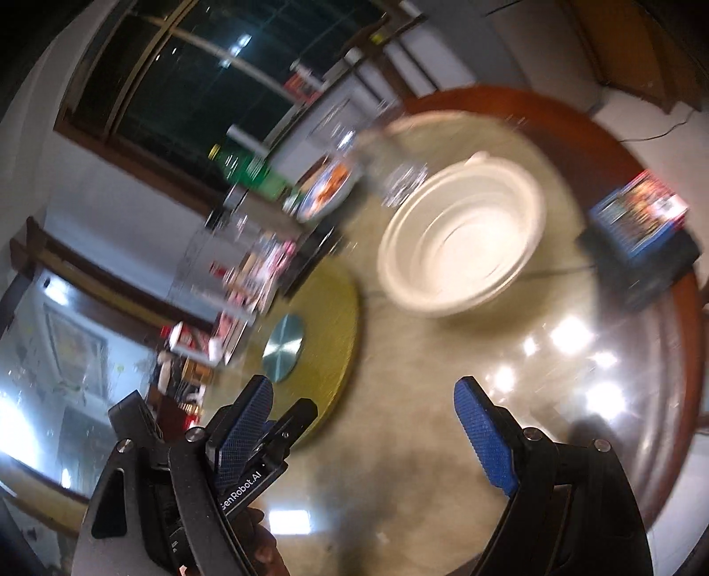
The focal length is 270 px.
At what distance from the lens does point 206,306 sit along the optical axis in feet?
6.622

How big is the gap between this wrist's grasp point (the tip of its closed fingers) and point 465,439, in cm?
13.4

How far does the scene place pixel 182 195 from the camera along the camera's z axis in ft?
4.515

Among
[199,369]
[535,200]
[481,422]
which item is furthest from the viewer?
[199,369]

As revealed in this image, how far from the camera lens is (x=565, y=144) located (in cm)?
21.9

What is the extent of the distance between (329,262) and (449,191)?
248 millimetres

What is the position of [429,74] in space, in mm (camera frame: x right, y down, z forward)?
(292, -985, 830)

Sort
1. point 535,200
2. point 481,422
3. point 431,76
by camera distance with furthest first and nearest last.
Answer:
point 431,76
point 535,200
point 481,422

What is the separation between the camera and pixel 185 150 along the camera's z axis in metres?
1.310

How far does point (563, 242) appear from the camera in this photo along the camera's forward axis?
7.72 inches

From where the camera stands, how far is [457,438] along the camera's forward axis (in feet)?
0.663

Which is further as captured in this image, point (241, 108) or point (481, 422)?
point (241, 108)

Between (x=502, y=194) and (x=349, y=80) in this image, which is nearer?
(x=502, y=194)

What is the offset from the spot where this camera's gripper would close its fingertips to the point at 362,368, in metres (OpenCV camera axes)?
(0.000, 0.040, 0.187)

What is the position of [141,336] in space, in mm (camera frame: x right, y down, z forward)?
(-1558, 231, 1462)

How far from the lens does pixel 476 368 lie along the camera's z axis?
0.719 ft

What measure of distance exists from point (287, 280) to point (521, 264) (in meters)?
0.424

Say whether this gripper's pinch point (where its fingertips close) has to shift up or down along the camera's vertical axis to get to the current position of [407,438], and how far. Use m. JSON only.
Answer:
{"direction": "down", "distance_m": 0.092}

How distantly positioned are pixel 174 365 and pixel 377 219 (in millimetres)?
838

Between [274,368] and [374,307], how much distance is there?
0.200 metres

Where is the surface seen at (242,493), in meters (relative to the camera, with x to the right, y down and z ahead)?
(-0.067, 0.106, 0.115)

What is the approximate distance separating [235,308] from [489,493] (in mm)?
555

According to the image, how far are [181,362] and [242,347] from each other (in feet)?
1.304

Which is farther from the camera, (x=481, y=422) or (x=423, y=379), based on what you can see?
(x=423, y=379)

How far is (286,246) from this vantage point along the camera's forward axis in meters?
0.575

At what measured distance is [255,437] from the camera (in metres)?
0.092

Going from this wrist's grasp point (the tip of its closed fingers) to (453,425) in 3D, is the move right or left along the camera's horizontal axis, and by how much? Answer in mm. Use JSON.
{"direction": "right", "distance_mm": 79}
